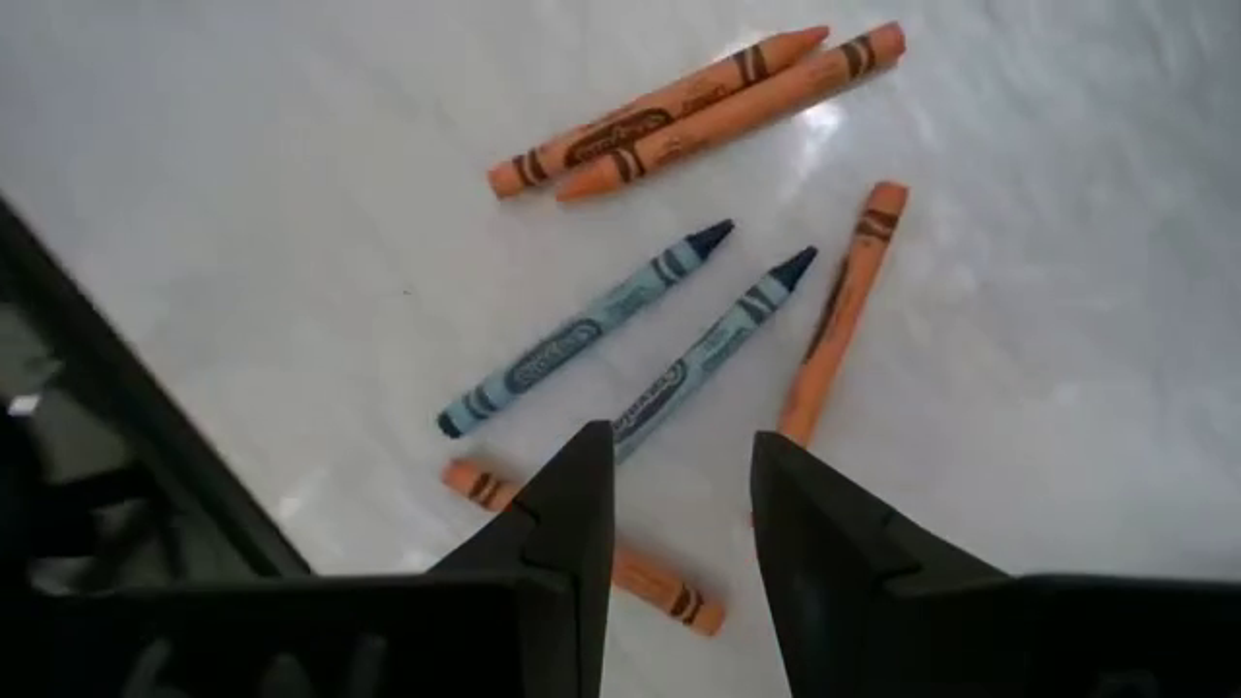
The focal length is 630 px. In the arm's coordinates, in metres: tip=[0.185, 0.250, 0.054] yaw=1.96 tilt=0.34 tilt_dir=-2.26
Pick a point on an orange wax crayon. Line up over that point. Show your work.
Orange wax crayon: at (644, 578)
Going straight down, the gripper lands at: (700, 410)
Offset right in the picture ≈ -0.014 m
Offset up in the picture ≈ -0.044 m
Picture right, in the arm's axes = (cos(yaw), sin(yaw)) = (cos(1.96), sin(1.96)) = (-0.379, 0.925)
Picture up, in the arm's axes = (-sin(yaw), cos(yaw)) = (-0.925, -0.379)
Move = offset right * picture right + offset up * picture up = -0.014 * (-0.379, 0.925) + (-0.044) * (-0.925, -0.379) = (0.046, 0.004) m
Target = tip + move = (0.185, 0.250) + (0.046, 0.004) = (0.231, 0.254) m
Distance to move = sqrt(0.046^2 + 0.004^2) = 0.046 m
Lined up to begin with (within 0.02 m)? 0.046 >= 0.02, so no
